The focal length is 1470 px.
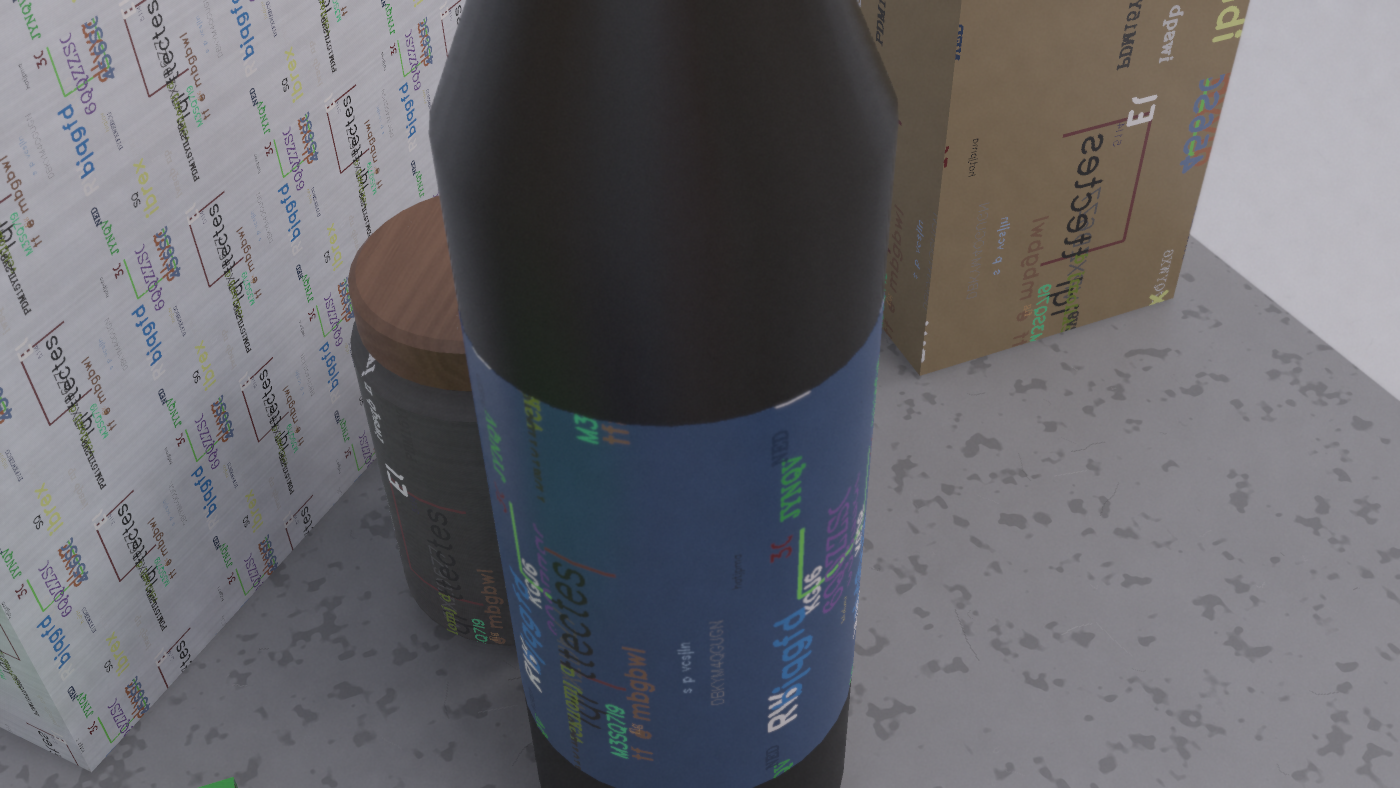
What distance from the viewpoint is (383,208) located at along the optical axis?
0.407 meters

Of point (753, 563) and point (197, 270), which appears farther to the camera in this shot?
point (197, 270)

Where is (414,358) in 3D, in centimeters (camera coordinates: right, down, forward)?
(-6.3, -0.8, 32.1)

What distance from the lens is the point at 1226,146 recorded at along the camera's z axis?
1.944m

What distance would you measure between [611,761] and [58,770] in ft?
0.505

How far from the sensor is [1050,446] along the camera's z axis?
0.440 m

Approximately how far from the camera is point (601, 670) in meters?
0.284

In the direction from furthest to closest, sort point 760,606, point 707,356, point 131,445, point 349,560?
point 349,560 > point 131,445 > point 760,606 > point 707,356

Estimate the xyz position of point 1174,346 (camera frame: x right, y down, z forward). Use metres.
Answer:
(0.153, -0.015, 0.472)

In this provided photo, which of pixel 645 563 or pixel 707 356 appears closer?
pixel 707 356

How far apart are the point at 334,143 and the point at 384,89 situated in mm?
23

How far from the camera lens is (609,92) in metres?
0.204

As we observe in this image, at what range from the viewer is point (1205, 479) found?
429 millimetres

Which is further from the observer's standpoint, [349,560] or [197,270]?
[349,560]

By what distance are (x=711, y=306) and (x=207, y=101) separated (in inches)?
6.61

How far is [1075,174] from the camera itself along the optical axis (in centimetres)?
43.2

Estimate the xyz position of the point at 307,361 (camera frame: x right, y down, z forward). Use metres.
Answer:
(-0.106, -0.009, 0.395)

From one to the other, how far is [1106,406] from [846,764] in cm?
15.5

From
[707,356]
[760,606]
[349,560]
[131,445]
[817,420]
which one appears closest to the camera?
[707,356]

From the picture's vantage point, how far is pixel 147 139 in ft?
1.043

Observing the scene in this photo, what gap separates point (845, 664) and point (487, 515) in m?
0.093

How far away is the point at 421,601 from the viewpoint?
0.389 meters

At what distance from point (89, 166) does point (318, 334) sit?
99mm
